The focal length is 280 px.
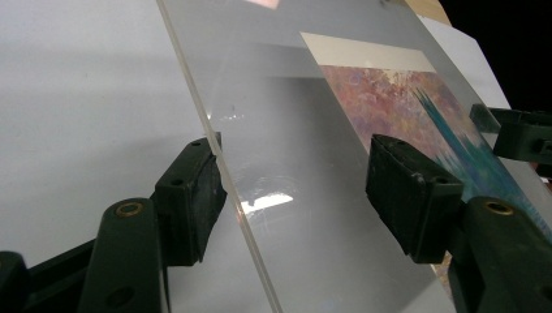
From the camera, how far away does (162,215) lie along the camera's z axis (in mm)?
68

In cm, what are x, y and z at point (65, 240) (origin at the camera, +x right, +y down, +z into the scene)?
(-6.6, 2.6, 8.8)

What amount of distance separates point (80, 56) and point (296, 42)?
12.1cm

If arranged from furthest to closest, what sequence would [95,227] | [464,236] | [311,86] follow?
1. [311,86]
2. [95,227]
3. [464,236]

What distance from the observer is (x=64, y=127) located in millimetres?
98

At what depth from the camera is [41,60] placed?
3.97 inches

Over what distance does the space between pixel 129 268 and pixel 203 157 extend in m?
0.04

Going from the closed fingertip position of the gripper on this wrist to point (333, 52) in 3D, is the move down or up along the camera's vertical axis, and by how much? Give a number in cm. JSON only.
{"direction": "up", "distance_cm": 5.1}

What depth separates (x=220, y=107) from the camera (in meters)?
0.14

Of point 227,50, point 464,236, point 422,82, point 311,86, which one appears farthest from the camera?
point 422,82

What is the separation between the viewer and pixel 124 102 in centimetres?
11.2

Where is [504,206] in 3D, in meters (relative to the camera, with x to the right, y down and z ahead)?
(0.057, 0.012, 0.070)

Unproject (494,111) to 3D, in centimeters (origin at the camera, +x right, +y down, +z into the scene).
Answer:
(18.0, -3.7, 23.2)

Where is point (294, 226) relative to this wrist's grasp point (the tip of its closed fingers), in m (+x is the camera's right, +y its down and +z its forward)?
(0.004, 0.038, 0.027)

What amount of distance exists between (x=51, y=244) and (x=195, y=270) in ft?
0.15

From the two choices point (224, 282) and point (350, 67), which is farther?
point (350, 67)

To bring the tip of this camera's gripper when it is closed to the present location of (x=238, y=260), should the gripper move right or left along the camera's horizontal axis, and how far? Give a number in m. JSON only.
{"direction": "left", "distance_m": 0.020}

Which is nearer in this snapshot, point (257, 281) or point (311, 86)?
point (257, 281)

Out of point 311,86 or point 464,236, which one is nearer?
point 464,236

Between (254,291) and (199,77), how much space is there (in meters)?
0.10

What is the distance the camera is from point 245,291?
113 mm

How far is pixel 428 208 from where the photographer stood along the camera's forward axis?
0.238 feet

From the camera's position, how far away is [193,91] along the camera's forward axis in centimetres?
12.6

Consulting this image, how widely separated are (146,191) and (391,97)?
136mm

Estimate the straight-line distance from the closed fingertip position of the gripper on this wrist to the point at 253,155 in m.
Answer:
0.03

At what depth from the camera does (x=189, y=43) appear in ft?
0.45
